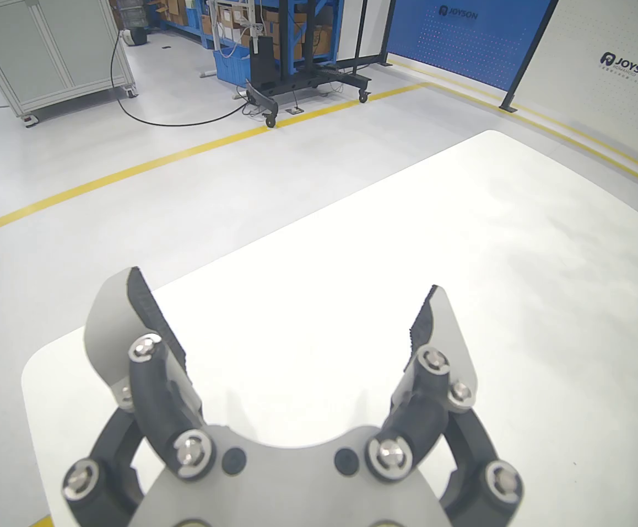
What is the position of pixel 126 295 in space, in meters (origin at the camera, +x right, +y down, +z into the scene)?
(-0.065, 0.011, 0.083)

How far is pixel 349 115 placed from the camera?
2.203m

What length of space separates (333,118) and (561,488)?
7.726ft

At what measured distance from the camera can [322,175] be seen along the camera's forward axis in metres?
1.602

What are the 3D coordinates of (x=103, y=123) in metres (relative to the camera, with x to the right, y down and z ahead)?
(-1.664, -1.097, 1.868)

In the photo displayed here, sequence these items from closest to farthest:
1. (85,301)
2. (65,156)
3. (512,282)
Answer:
(512,282), (85,301), (65,156)

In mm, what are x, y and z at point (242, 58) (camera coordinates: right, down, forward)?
(-654, -1770, 2233)

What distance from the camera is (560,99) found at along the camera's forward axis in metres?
2.282

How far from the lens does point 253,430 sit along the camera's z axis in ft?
0.713

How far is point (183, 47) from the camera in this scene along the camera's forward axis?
3.418 m

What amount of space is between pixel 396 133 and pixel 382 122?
19.5cm

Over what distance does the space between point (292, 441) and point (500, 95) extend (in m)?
3.455

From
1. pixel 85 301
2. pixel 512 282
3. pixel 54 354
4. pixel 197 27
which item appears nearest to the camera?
pixel 54 354

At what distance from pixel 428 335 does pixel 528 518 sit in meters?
0.250

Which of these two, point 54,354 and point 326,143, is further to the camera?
point 326,143

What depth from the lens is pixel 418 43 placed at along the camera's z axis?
2880 mm

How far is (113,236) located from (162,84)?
2.196 meters

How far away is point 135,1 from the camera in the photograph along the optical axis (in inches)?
139.47

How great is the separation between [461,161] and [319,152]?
1.357 metres

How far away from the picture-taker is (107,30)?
1.844 meters

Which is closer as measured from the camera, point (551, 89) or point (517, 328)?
point (517, 328)

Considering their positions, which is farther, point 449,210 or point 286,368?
point 449,210

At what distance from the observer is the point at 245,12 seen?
8.026 feet
